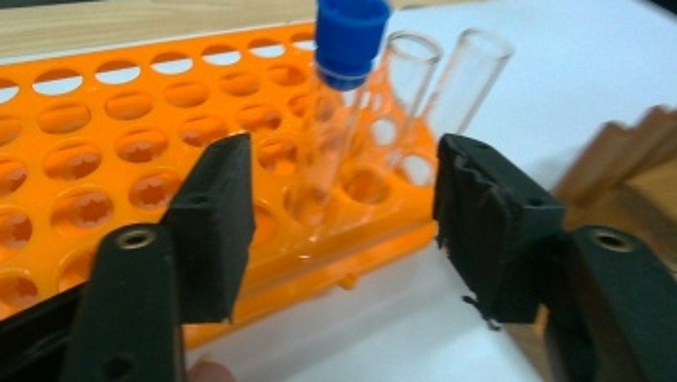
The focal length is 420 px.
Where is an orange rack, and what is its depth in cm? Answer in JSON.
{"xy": [52, 144], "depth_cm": 14.2}
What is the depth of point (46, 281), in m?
0.110
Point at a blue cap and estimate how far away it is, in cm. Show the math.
Location: (353, 10)
Edges: (315, 37), (380, 40)
Span in pixels = sqrt((380 - 315)^2 + (40 - 37)^2) = 65 px
Real span: about 1.4 cm
Depth = focal length * real span / span in pixels = 420 * 1.4 / 65 = 9.0 cm
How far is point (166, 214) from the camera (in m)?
0.075
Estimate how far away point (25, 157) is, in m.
0.137
